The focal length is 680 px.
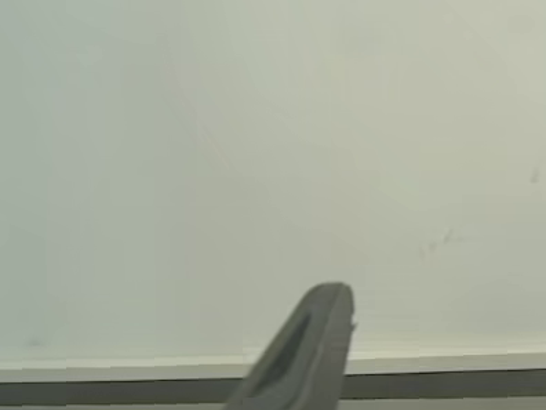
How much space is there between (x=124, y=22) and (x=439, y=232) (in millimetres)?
333

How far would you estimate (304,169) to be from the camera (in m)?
0.68

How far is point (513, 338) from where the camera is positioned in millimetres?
680

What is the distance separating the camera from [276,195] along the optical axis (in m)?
0.70

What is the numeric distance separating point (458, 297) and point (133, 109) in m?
0.36

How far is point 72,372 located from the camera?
898 millimetres

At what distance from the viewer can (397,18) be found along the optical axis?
1.909 feet

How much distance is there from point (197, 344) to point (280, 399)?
0.76 m

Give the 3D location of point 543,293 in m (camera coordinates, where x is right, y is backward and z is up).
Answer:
(0.268, -0.643, -0.087)

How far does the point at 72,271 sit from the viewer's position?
0.83 metres

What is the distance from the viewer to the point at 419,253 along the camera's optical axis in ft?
2.21

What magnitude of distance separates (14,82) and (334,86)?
304 mm

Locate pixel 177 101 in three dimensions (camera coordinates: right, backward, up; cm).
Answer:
(-8.2, -69.1, 9.4)

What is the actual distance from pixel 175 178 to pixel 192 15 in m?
0.16

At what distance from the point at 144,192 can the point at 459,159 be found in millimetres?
321

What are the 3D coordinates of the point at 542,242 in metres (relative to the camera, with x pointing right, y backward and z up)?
(0.256, -0.620, -0.032)

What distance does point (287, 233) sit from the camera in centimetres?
71.7

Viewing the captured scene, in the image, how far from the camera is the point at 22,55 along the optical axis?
72.5cm
